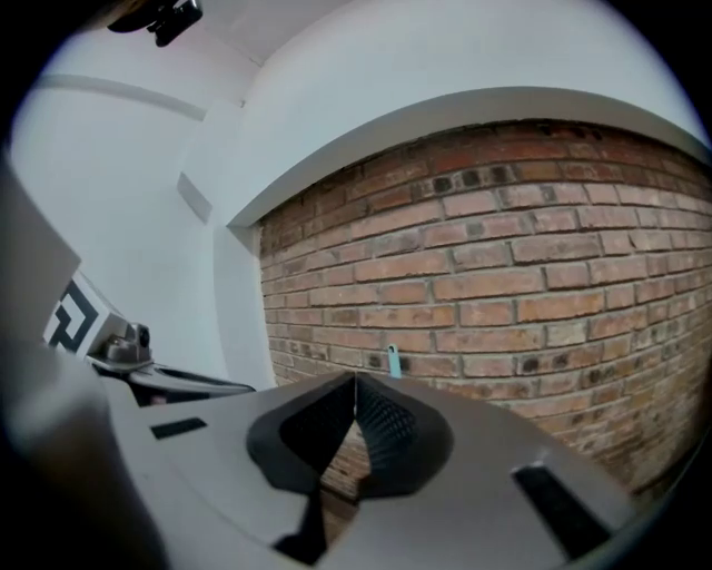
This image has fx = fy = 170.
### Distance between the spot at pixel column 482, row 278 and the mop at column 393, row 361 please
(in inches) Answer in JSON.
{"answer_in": 10.3}

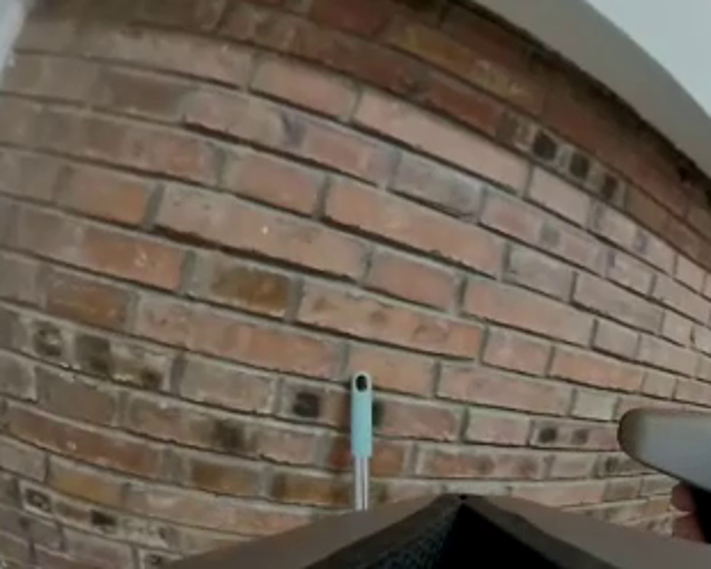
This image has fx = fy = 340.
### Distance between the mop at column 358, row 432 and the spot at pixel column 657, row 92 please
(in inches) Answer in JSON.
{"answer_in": 22.8}

